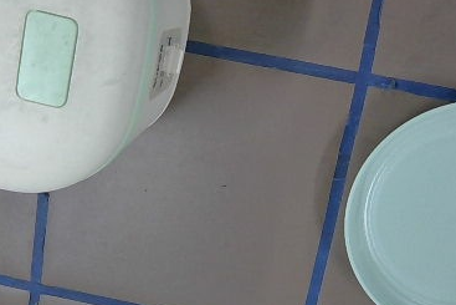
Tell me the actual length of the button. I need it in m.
0.044

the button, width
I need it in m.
0.025

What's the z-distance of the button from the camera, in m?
0.280

